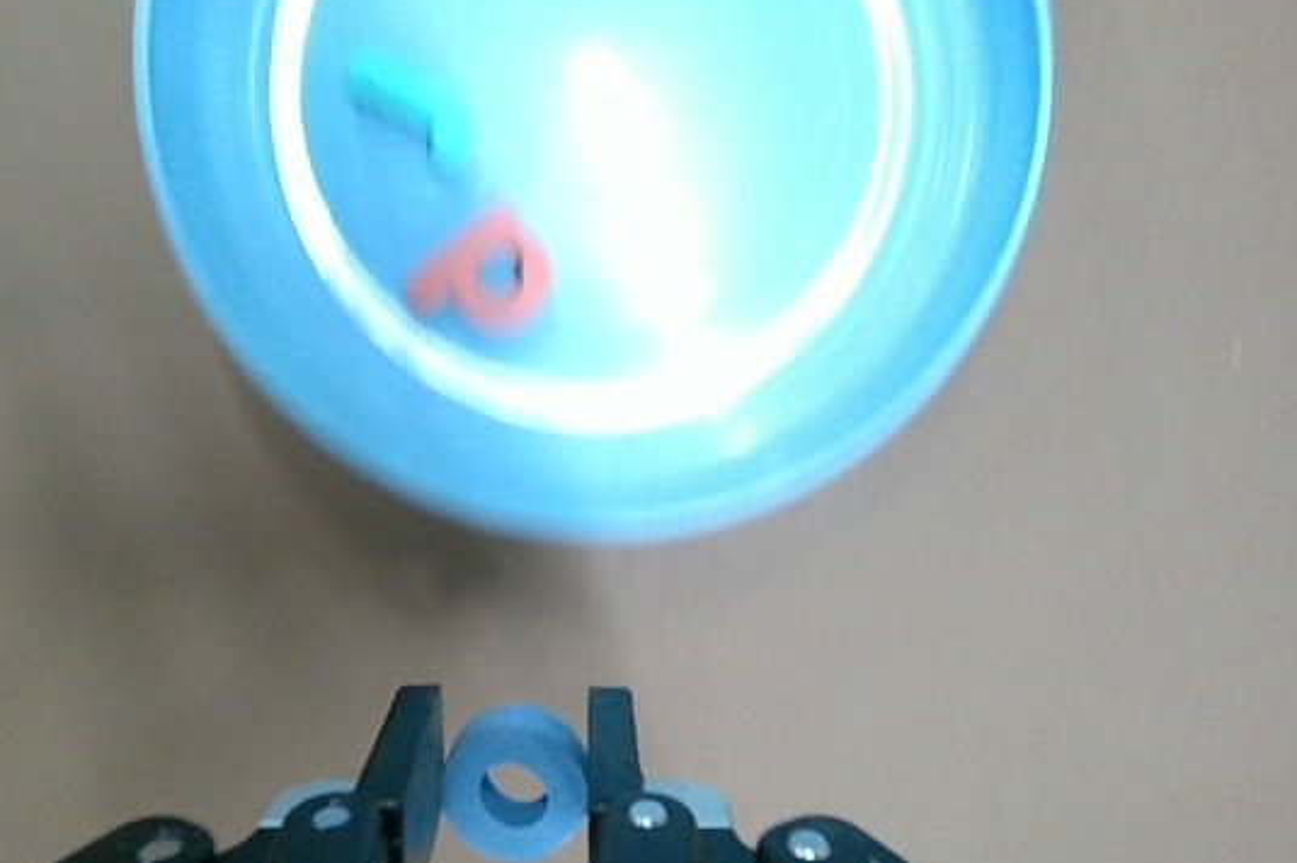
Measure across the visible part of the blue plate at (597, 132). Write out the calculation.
Actual size ≈ 19.4 cm
Edge pixels: (149, 166), (1038, 166)
Size in pixels = 1038 - 149 = 889 px
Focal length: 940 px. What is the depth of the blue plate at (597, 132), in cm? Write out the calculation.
Depth = focal length · actual size / size in pixels = 940 · 19.4 / 889 = 20.5 cm
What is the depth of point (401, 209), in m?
0.22
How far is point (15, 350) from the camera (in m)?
0.22
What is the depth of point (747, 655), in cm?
24.3
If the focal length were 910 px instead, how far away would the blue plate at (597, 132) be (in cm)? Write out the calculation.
Depth = focal length · actual size / size in pixels = 910 · 19.4 / 889 = 19.9 cm
